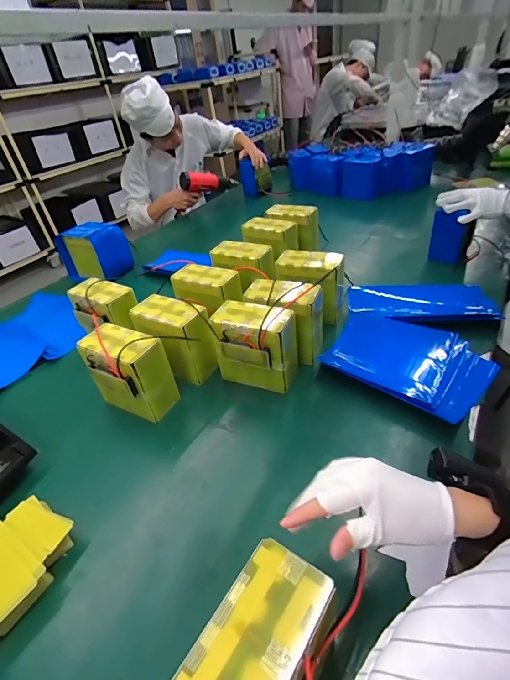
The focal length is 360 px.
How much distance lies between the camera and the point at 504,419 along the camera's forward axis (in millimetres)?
1497

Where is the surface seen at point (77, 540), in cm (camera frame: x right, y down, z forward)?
(-24.9, 28.0, 50.3)

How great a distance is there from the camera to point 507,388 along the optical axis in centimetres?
143.1

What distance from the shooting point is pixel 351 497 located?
1.065 ft

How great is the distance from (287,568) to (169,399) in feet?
1.380

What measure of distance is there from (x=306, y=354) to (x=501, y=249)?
710 millimetres

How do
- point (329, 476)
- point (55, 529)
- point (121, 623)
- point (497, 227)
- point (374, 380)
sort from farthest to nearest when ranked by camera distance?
1. point (497, 227)
2. point (374, 380)
3. point (55, 529)
4. point (121, 623)
5. point (329, 476)

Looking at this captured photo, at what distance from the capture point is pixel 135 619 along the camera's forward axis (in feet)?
1.392

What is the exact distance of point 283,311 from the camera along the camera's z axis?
0.644 metres

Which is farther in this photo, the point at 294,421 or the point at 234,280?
the point at 234,280

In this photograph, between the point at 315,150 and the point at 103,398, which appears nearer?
the point at 103,398

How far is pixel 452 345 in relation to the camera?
68.7cm

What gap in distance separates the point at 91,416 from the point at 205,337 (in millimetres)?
265

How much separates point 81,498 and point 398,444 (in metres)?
0.502

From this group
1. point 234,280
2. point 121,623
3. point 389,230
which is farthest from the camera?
point 389,230

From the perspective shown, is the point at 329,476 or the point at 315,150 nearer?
the point at 329,476

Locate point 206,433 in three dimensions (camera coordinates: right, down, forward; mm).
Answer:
(-85, 167, 637)

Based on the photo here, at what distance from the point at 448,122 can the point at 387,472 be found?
2.390 meters

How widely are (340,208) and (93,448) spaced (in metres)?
1.306

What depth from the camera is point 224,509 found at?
20.37 inches

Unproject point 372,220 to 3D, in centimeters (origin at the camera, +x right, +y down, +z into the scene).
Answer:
(45.6, -46.3, 138.7)

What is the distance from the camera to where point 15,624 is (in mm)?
429

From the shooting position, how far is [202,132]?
1.814 m
